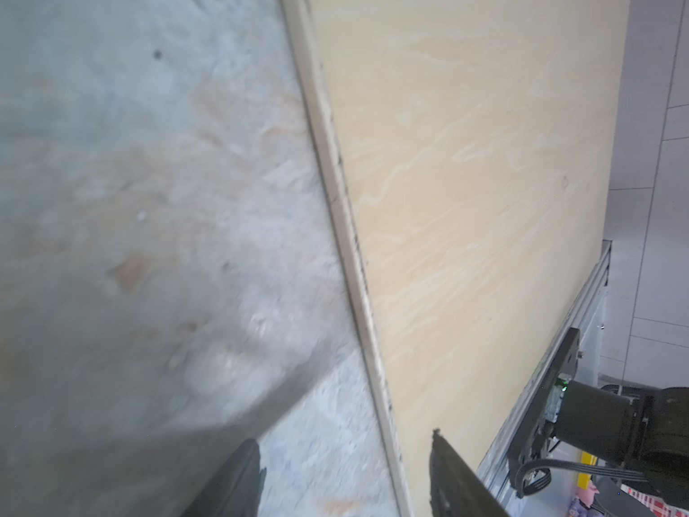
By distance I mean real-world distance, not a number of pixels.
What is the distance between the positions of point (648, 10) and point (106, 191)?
0.574 m

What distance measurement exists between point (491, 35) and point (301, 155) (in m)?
0.119

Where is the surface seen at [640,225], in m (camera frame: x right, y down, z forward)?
(0.450, -0.045, 0.457)

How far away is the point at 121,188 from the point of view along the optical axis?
6.4cm

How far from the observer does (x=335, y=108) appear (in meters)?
0.094

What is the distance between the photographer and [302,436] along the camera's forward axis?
0.102 metres

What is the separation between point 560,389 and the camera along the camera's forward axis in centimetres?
31.3

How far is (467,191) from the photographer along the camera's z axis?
0.492ft

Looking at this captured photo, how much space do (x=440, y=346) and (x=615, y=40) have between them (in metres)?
0.358

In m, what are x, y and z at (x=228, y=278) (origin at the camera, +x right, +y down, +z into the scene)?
(-0.031, 0.005, 0.080)

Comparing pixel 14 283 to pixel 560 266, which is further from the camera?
pixel 560 266

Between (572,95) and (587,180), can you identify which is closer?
(572,95)

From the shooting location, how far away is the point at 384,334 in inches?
4.86

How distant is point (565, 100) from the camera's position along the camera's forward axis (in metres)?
0.227

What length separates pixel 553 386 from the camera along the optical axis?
30.7 centimetres

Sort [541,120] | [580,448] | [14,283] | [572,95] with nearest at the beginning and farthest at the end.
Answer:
[14,283]
[541,120]
[572,95]
[580,448]

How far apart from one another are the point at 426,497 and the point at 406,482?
0.099ft

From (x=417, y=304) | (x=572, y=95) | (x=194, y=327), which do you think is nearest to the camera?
(x=194, y=327)

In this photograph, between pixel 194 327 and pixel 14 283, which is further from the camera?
pixel 194 327

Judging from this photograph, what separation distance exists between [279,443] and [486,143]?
0.157 meters

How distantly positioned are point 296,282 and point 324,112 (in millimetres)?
48

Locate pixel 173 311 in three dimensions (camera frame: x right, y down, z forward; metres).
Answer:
(-0.041, 0.012, 0.072)

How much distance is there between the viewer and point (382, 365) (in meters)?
0.123
